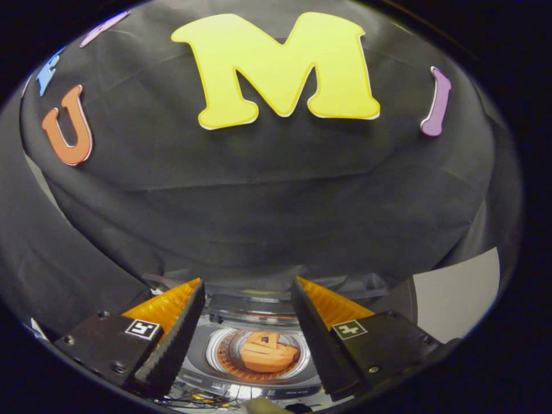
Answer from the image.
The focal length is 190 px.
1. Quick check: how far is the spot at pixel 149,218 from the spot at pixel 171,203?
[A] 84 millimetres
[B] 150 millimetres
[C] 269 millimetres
[B] 150 millimetres
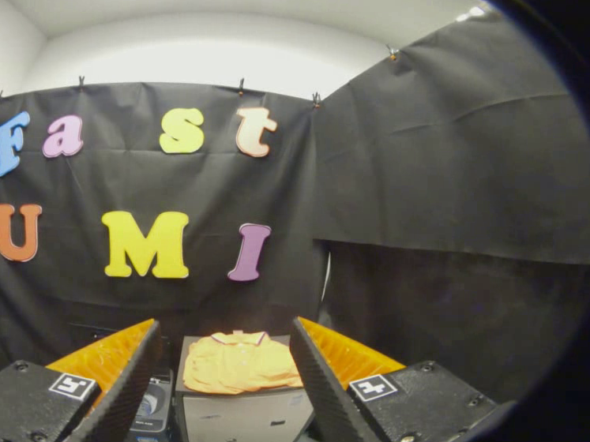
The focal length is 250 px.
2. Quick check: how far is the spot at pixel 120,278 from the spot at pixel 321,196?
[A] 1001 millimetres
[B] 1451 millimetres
[A] 1001 millimetres
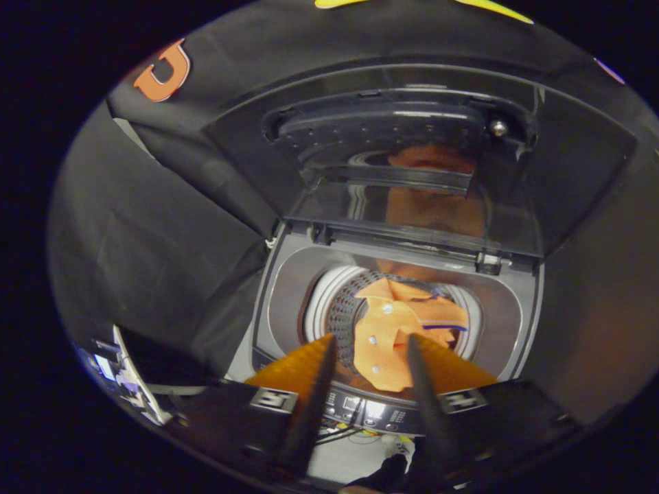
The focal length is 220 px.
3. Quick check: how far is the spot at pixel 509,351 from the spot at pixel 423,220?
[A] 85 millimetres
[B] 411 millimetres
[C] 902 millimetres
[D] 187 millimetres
[D] 187 millimetres
